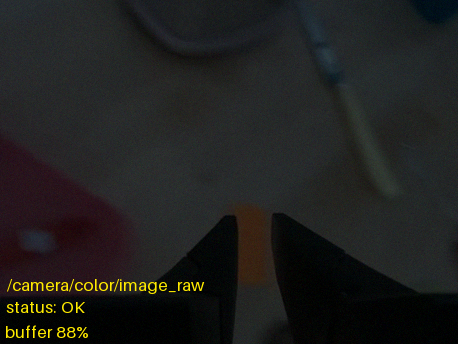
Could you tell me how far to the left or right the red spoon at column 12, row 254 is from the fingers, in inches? 5.7 left
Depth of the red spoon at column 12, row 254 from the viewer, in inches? 8.0
